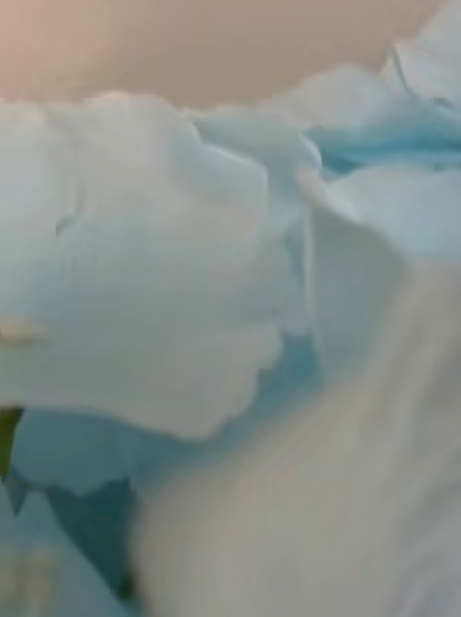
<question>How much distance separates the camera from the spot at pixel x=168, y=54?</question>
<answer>4.3 inches from the camera.</answer>
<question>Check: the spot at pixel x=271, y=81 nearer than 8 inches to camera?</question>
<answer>yes</answer>
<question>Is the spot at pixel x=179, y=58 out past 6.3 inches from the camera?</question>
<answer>no</answer>
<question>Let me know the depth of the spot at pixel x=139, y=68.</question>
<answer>I'd estimate 4.2 inches.</answer>
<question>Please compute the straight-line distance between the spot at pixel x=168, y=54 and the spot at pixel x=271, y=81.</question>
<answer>Somewhere around 0.7 inches.</answer>
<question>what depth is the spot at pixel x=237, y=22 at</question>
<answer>About 4.4 inches.</answer>
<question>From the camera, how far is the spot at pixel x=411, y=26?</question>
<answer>That's 4.8 inches.</answer>
